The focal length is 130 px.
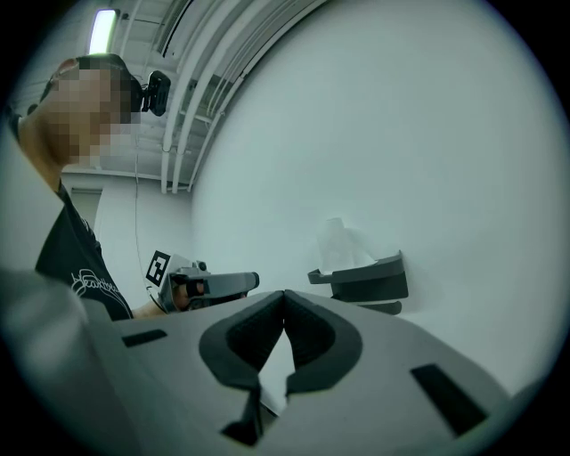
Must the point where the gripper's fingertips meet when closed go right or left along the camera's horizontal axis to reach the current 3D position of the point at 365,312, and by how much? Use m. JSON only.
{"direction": "right", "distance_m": 0.056}

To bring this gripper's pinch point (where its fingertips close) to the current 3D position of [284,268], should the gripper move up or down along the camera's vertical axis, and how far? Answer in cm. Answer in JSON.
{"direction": "down", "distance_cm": 8.4}

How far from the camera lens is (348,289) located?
0.907ft

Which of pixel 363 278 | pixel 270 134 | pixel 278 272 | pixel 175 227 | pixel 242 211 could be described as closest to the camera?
pixel 363 278

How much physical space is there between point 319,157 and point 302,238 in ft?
0.768

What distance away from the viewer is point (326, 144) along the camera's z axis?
328 millimetres

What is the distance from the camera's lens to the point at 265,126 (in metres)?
0.542

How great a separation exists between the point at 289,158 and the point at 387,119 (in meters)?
0.308

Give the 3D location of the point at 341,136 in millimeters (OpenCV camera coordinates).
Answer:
(145, -233, 297)

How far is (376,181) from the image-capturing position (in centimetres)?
24.5

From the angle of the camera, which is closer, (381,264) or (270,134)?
(381,264)

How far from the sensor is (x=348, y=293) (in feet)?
0.904

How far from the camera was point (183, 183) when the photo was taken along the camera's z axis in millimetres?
1941

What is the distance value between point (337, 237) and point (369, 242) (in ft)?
0.277

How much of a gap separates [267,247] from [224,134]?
1.114 meters

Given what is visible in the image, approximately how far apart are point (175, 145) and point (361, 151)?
6.555 feet

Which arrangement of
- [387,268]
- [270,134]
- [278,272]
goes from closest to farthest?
[387,268] → [278,272] → [270,134]

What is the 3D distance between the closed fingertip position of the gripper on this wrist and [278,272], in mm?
356

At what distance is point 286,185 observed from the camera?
431mm

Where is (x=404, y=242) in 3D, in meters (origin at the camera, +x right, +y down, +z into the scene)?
(0.225, 0.031, 0.205)

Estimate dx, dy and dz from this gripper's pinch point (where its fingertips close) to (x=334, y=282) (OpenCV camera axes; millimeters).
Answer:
(90, 43, 104)

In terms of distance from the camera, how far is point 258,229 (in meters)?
0.534

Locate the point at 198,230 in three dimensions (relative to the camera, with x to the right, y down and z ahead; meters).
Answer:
(-1.069, 0.049, 1.476)

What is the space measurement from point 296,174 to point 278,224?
0.175 m

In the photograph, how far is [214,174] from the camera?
3.546 feet

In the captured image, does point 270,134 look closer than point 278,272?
No

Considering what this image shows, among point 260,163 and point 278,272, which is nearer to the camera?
point 278,272
